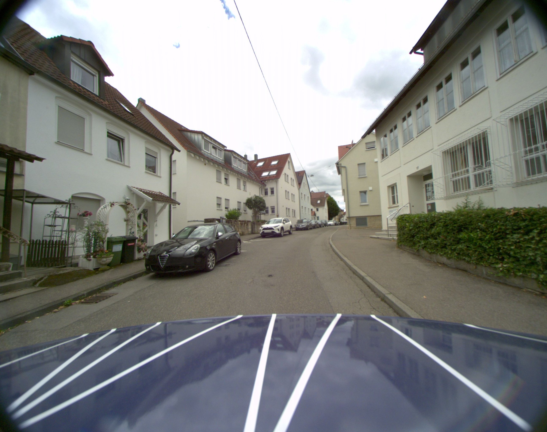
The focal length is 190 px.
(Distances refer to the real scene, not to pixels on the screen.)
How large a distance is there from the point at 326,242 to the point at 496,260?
878cm

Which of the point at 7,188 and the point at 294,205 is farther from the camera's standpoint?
the point at 294,205

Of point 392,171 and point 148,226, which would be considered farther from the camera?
point 392,171

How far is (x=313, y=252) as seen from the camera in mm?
8729

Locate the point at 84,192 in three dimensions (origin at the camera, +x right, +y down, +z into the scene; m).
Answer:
(-6.93, -0.92, 6.99)

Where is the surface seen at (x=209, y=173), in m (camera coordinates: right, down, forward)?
(-6.06, -4.15, 18.02)

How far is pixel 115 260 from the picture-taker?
6.10 metres

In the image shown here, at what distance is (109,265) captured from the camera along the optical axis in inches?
227

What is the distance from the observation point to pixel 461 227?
422 centimetres

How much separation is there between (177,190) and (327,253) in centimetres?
1329

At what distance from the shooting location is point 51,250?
571 cm

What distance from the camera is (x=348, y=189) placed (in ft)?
66.5

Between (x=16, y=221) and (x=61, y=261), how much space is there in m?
1.66

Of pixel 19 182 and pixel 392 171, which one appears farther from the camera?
pixel 392 171

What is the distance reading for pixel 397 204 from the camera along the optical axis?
12.0m

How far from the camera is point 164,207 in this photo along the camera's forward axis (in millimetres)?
9791

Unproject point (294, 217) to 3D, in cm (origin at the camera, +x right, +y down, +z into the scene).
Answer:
(352, -5, 3374)

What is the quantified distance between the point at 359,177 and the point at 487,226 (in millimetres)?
17703

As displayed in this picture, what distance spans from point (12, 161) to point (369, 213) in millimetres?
21711

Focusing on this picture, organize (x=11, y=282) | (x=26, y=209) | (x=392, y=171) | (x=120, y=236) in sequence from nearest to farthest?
(x=11, y=282), (x=26, y=209), (x=120, y=236), (x=392, y=171)

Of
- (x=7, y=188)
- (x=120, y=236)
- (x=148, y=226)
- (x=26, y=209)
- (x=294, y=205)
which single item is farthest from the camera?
(x=294, y=205)

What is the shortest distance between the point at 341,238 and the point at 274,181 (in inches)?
674

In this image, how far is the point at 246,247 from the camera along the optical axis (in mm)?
11428
